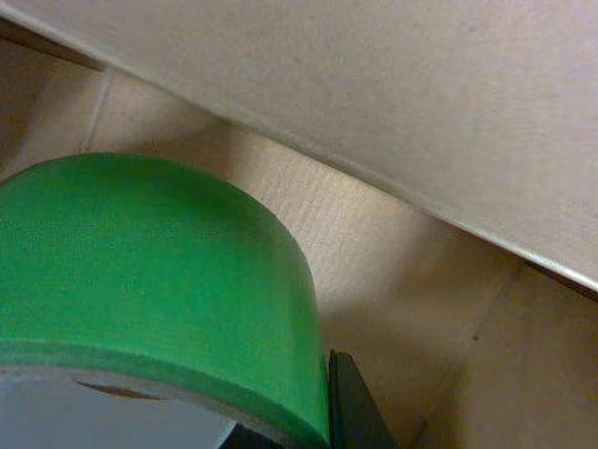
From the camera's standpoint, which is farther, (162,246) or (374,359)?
(374,359)

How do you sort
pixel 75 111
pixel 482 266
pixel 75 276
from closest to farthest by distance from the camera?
pixel 75 276 → pixel 75 111 → pixel 482 266

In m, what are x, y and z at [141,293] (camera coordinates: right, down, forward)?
(-0.024, 0.011, 0.063)

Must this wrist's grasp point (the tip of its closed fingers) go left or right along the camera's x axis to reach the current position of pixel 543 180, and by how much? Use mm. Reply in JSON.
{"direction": "right", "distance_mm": 44}

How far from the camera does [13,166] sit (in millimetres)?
158

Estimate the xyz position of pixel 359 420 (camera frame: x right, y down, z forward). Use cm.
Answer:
(0.9, 3.0, 6.2)

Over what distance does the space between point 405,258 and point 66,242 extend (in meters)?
0.137

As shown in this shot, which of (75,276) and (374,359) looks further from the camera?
(374,359)

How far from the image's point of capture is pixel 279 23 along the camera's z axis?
0.067 meters

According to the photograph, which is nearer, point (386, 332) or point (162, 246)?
point (162, 246)

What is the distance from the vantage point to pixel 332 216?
0.168 m

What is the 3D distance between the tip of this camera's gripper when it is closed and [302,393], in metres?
0.029

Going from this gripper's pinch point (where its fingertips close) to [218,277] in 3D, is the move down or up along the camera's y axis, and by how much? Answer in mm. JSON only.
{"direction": "up", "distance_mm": 25}

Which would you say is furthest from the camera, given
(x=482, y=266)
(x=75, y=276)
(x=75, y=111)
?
(x=482, y=266)

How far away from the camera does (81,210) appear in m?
0.073

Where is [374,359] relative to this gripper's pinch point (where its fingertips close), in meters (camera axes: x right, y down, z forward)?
(0.032, 0.028, 0.090)

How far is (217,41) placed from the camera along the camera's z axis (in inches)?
2.47

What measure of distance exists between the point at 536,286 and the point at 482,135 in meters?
0.123

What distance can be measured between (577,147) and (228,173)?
0.388ft

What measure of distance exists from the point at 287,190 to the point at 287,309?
0.091 metres

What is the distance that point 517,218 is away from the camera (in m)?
0.071

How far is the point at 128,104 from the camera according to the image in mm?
155

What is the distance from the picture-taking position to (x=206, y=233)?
0.254 feet

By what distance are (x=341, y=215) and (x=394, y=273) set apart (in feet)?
0.116

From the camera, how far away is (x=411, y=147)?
0.069m

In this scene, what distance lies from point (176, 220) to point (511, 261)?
0.511ft

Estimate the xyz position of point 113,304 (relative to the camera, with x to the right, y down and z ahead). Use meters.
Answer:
(-0.027, 0.012, 0.060)
